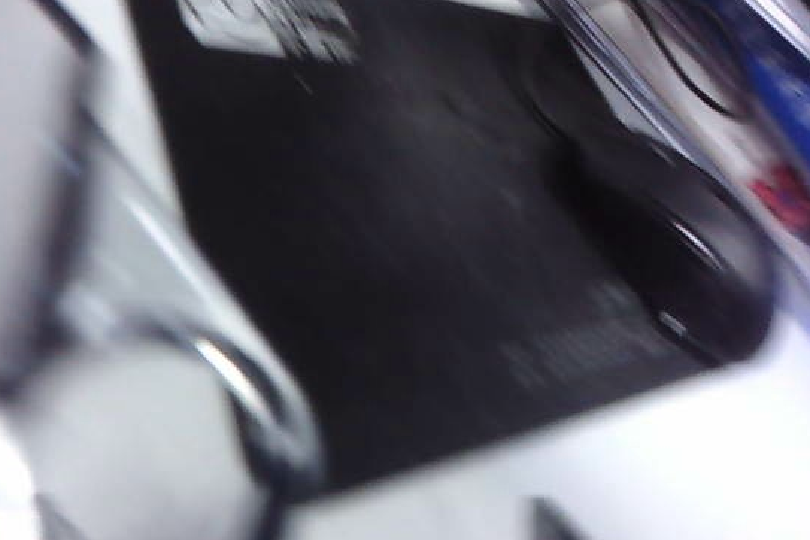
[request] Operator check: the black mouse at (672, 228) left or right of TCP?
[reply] right
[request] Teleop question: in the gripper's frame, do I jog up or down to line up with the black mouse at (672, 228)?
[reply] down
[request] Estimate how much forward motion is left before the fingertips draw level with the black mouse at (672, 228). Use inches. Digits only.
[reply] 6.6
